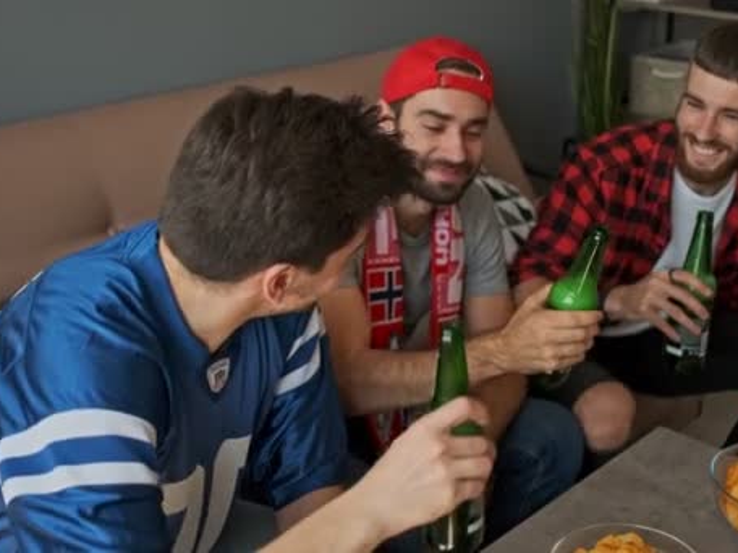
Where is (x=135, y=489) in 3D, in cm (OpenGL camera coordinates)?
(-24, -22, -105)

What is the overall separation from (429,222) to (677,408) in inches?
34.4

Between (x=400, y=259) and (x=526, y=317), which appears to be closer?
(x=526, y=317)

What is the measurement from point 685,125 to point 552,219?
0.33 metres

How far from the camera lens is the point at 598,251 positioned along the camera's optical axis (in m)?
1.62

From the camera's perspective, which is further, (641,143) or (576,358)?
(641,143)

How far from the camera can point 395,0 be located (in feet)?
9.19

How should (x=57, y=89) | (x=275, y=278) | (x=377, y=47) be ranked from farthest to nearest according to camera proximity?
(x=377, y=47) > (x=57, y=89) > (x=275, y=278)

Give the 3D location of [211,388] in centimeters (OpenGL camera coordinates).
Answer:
(-19, -14, -124)

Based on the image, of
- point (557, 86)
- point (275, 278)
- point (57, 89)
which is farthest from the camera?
point (557, 86)

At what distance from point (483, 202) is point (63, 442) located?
3.67 ft

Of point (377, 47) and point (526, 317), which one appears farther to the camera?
point (377, 47)

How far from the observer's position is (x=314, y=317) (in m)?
1.40

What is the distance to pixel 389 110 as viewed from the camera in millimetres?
1825

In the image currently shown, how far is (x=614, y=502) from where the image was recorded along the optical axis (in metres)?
1.41

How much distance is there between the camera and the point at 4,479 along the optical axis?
1.06m

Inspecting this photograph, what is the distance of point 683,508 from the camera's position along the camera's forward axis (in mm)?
1401

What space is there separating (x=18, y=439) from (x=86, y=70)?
132cm

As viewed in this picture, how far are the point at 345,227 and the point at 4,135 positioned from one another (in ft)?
3.59

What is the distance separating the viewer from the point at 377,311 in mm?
1845

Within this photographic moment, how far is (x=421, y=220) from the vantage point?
72.8 inches

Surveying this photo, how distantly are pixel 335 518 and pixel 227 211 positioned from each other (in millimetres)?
342

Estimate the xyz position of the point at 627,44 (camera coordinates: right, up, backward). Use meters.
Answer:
(0.98, 0.88, -3.76)
